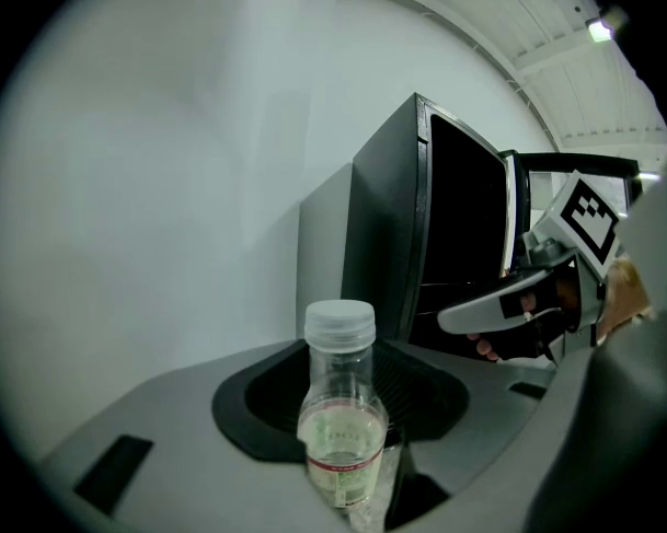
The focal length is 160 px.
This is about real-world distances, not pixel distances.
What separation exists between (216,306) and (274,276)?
21.0 cm

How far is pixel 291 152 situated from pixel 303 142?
0.05m

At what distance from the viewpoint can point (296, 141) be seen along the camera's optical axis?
0.42 metres

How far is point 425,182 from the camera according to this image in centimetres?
23.4

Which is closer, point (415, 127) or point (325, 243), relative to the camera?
point (415, 127)

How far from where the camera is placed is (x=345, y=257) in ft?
1.92

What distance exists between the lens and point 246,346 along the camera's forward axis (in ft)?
1.62

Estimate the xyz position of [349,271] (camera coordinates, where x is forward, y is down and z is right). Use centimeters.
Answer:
(53.9, 1.8, 5.4)

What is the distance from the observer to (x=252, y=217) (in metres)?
0.44

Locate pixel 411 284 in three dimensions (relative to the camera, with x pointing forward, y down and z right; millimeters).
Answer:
(264, 30, 131)

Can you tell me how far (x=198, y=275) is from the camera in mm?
415

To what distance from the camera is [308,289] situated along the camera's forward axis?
0.59 m

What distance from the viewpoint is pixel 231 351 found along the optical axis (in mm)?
482

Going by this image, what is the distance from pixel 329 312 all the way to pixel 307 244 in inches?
19.46

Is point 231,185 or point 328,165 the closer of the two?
point 231,185

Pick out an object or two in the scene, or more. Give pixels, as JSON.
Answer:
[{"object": "clear plastic bottle", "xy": [341, 419]}]

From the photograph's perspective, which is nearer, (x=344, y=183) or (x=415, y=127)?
(x=415, y=127)

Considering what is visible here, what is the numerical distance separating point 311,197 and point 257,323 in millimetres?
453
